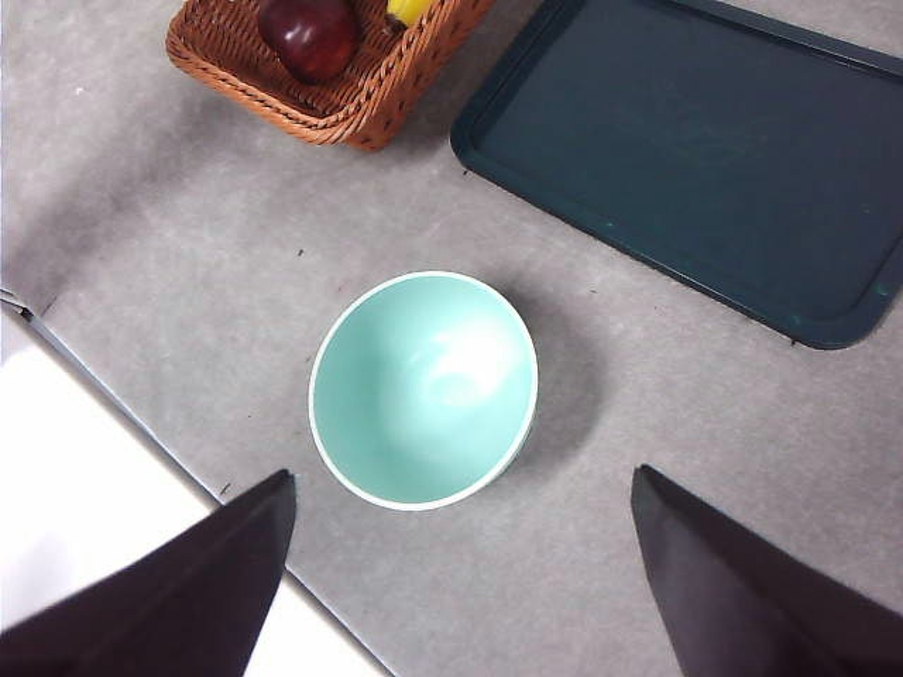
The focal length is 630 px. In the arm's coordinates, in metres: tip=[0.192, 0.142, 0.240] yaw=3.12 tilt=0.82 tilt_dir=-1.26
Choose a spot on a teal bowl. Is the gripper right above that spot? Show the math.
Teal bowl: at (318, 388)
Where the gripper would land: (607, 559)
Gap right in the picture ≈ -0.140 m
Gap up in the picture ≈ 0.084 m
Picture right, in the arm's axes = (cos(yaw), sin(yaw)) = (cos(3.12), sin(3.12)) = (-1.000, 0.022)
Picture up, in the arm's axes = (-sin(yaw), cos(yaw)) = (-0.022, -1.000)
Move = gap right × picture right + gap up × picture up = -0.140 × (-1.000, 0.022) + 0.084 × (-0.022, -1.000) = (0.138, -0.087) m
Goal = tip + move = (0.192, 0.142) + (0.138, -0.087) = (0.330, 0.055) m
Length of the move = √(0.138² + (-0.087)²) = 0.163 m
Lined up (within 0.02 m)? 0.163 ≥ 0.02, so no
